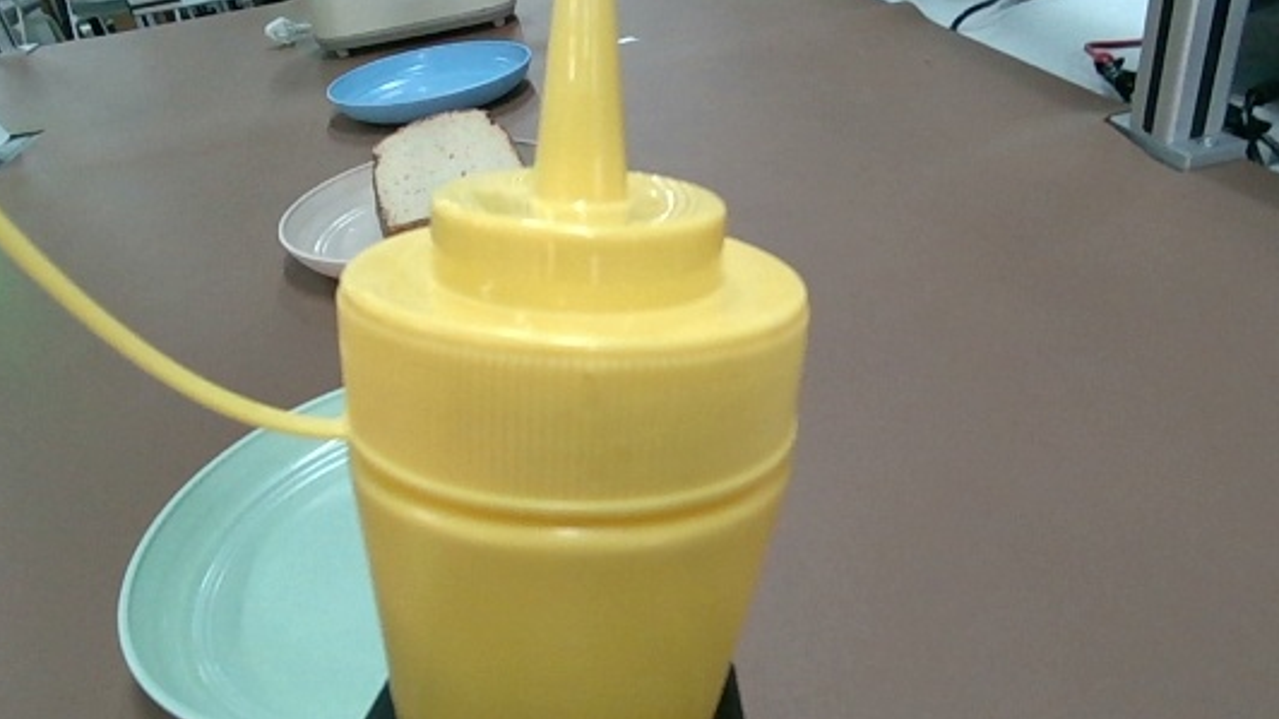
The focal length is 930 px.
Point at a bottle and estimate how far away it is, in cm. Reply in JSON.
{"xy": [573, 361], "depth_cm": 8.7}
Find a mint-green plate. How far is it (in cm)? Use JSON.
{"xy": [248, 624], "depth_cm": 33.0}
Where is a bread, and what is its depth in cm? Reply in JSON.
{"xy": [445, 145], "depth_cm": 66.5}
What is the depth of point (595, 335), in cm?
8.9
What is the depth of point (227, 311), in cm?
56.5
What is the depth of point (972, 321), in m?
0.445
